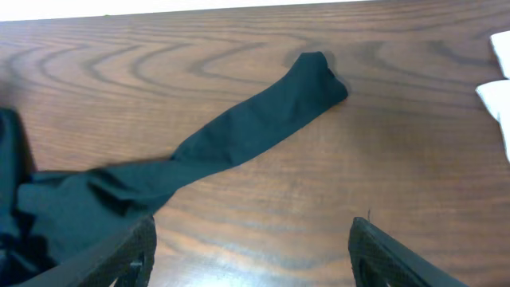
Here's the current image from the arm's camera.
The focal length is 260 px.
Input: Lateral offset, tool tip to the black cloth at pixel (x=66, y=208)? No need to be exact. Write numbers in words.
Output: Twenty-five centimetres left.
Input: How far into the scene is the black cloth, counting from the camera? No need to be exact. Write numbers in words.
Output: Thirty-five centimetres.
